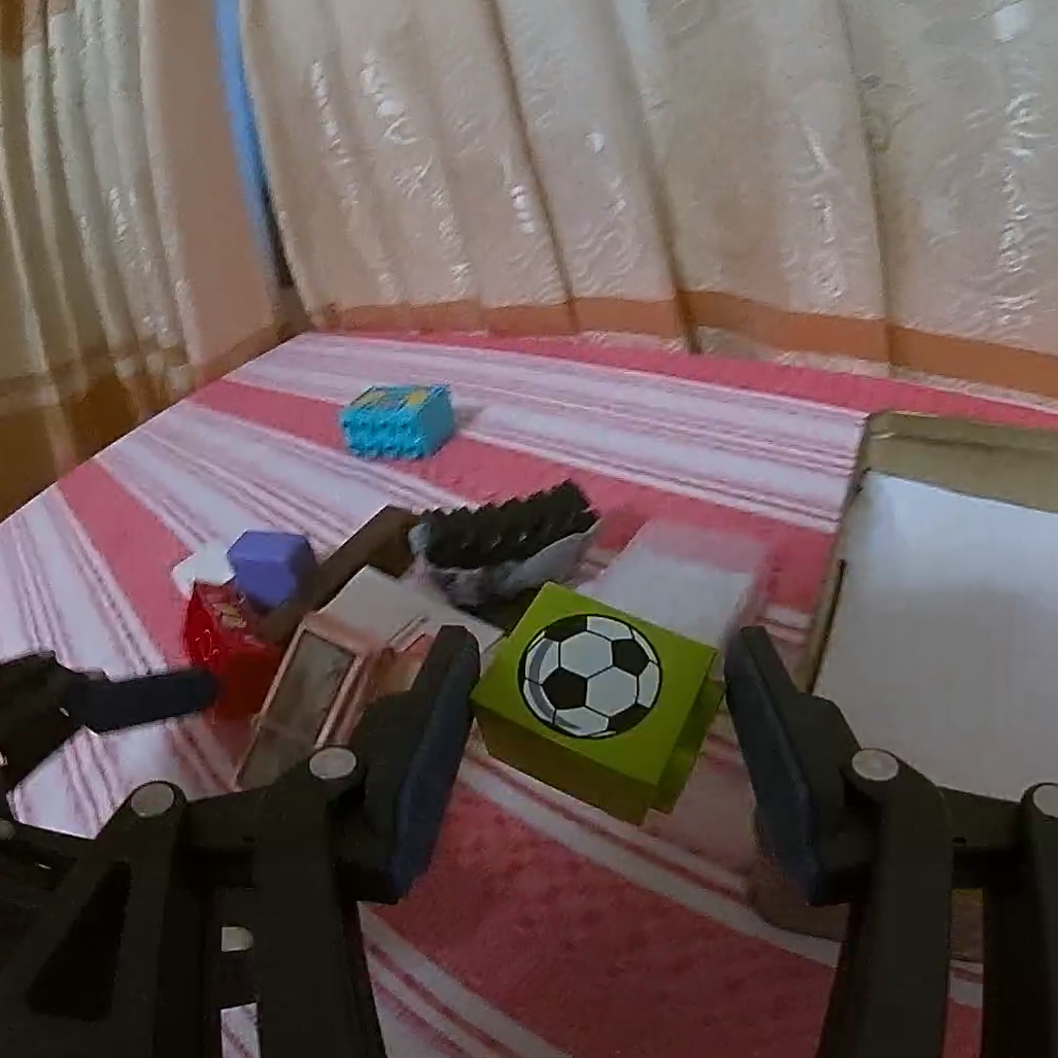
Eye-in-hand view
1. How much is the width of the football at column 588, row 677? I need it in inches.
My estimate is 1.0 in.
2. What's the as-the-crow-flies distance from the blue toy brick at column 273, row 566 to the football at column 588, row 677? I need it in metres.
Close to 0.194 m.
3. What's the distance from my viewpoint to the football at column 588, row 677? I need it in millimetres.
The football at column 588, row 677 sits about 103 mm away.
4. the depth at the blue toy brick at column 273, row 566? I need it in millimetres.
241 mm, roughly.
